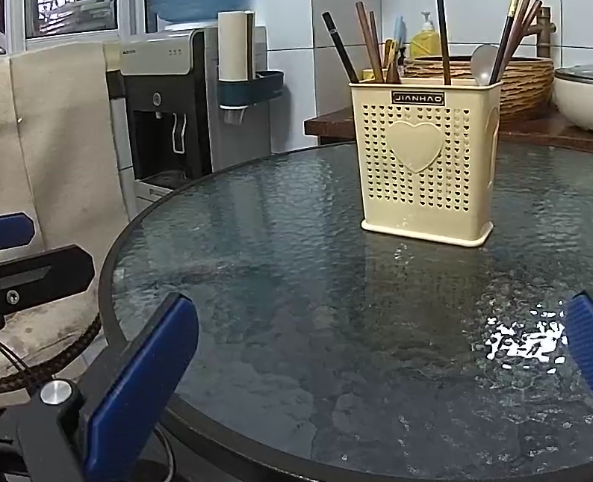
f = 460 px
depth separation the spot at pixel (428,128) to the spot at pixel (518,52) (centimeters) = 75.4
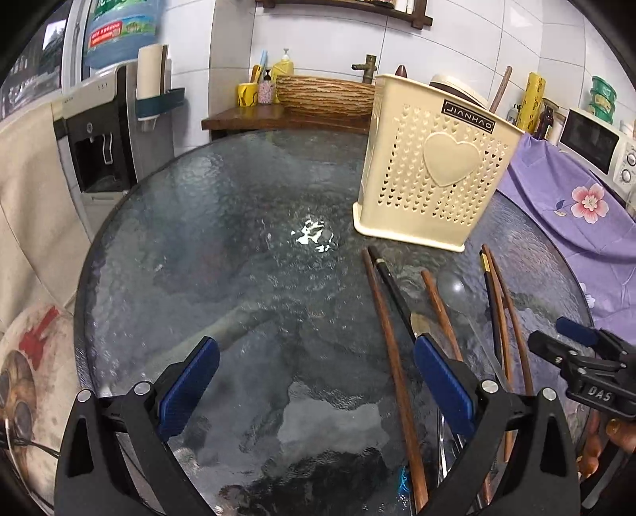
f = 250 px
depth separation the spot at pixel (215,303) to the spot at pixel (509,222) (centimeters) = 18.3
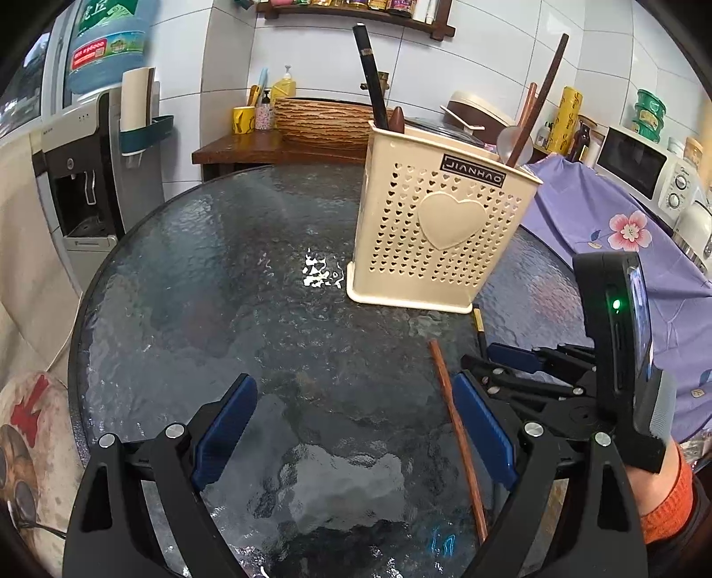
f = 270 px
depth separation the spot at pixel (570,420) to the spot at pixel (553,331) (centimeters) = 19.6
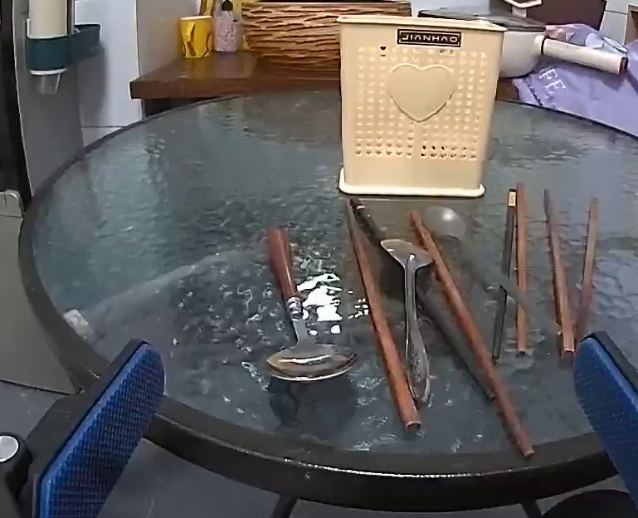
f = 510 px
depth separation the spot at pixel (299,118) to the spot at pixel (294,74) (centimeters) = 28.2
